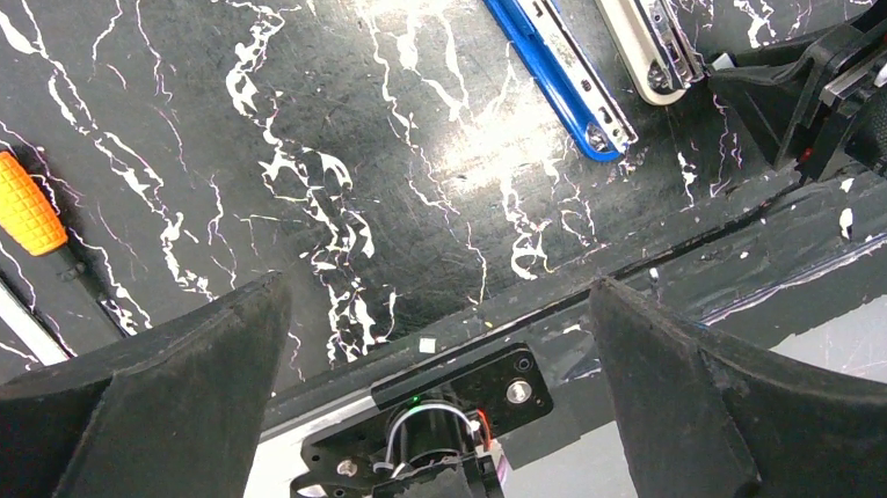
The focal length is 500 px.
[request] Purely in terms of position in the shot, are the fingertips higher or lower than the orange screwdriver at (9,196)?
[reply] The fingertips are lower in the shot.
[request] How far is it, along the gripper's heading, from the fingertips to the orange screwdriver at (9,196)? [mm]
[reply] Roughly 115 millimeters ahead of the tips.
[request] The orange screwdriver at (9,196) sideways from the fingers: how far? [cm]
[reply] Roughly 25.2 centimeters to the left for the orange screwdriver at (9,196).
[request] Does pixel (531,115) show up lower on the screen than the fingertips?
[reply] No.
